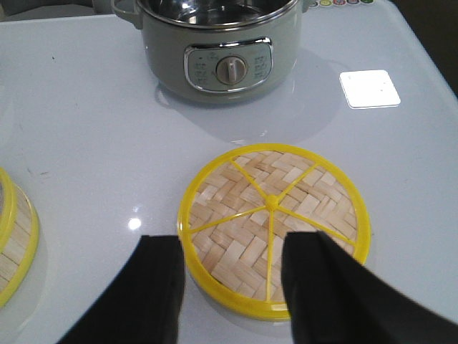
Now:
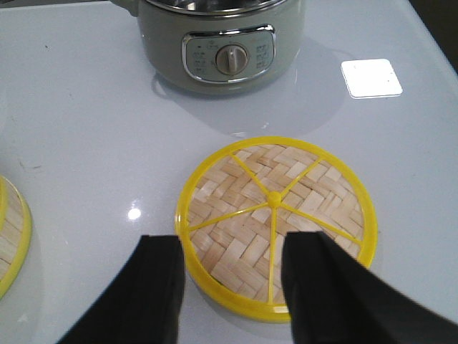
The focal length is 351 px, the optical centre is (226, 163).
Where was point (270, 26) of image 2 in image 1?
[267, 39]
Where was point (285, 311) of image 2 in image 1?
[284, 309]
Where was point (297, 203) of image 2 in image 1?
[293, 206]
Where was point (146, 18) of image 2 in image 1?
[150, 31]
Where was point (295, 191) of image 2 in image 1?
[292, 195]
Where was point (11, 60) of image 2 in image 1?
[18, 71]
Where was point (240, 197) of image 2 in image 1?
[240, 200]
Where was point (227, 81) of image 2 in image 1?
[227, 90]
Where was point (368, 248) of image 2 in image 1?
[362, 249]
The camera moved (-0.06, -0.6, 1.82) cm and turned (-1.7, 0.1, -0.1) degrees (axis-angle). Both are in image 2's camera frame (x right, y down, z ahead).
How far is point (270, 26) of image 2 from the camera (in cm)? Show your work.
Match in image 1: (267, 39)
Lens distortion: small
With the camera's turn undone = (267, 39) rotated by (1.7, -0.1, 0.1) degrees = (267, 27)
Parallax in x = 267 - 270 = -3 px, too small to triangulate
Depth by eye ≈ 43.8 cm
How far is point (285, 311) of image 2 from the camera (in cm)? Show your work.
Match in image 1: (284, 309)
Lens distortion: small
With the camera's turn undone = (284, 309) rotated by (1.7, -0.1, 0.1) degrees = (282, 297)
Parallax in y = 297 - 311 = -14 px
Pixels from centre = 297 - 163 = 134 px
Depth = (focal length · move down - pixels from centre · move ahead) / parallax = (351 · (-0.6) - 134 · 1.82) / (-14) = (-210.6 - 243.88) / (-14) = -454.48 / (-14) = 32.5 cm
